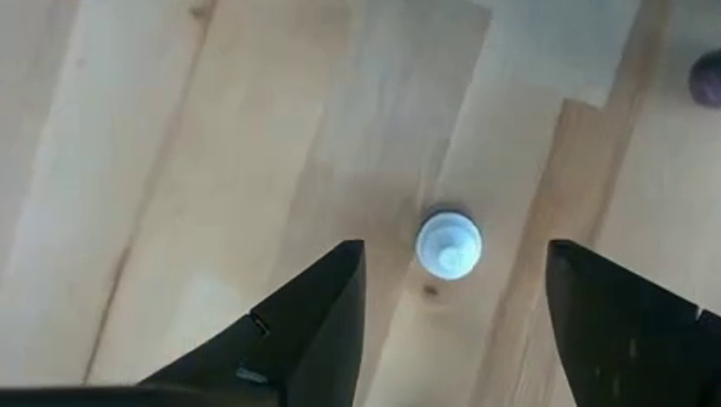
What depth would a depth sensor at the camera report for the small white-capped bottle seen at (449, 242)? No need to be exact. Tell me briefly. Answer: Maybe 143 millimeters.
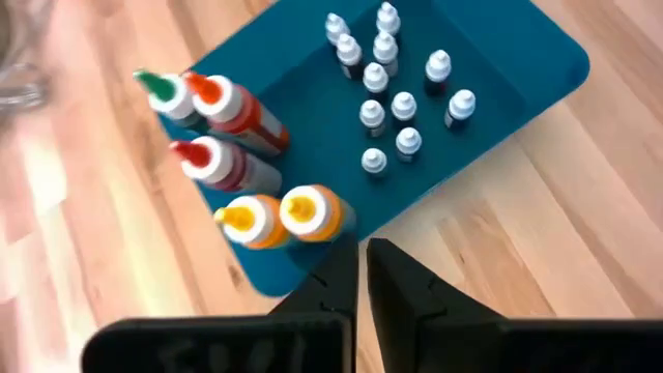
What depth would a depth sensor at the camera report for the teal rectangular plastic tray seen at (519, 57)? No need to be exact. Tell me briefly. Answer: Maybe 247 millimeters.
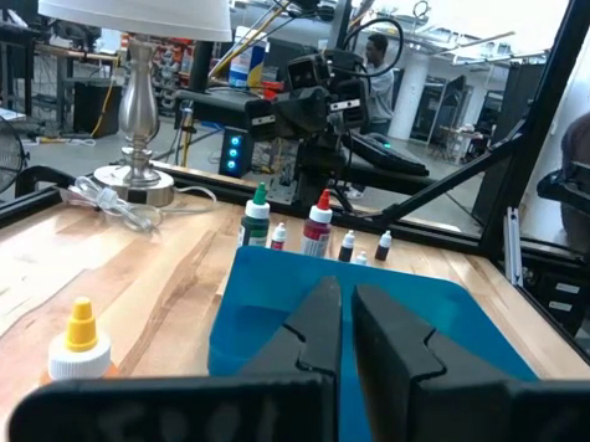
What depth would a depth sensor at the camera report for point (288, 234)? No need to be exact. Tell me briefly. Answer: Maybe 701 millimeters.
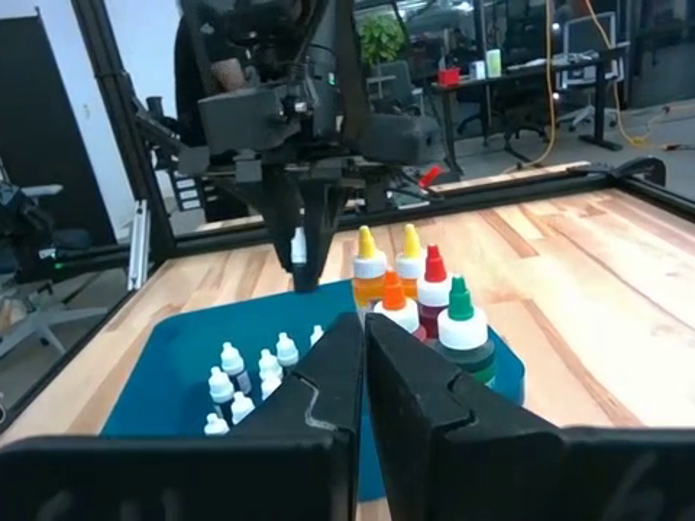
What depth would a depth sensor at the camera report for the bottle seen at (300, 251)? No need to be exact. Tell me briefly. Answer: Maybe 340 millimeters.
